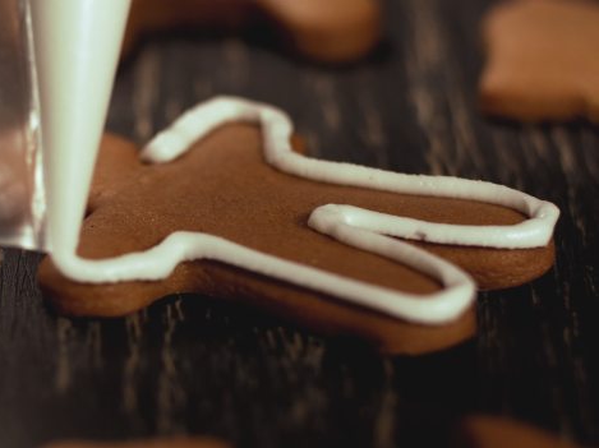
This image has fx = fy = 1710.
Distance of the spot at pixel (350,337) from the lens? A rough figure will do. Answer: Roughly 256 millimeters.
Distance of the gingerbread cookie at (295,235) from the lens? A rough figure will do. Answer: Roughly 265 millimeters.
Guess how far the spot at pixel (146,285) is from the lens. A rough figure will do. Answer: Roughly 261 millimeters.
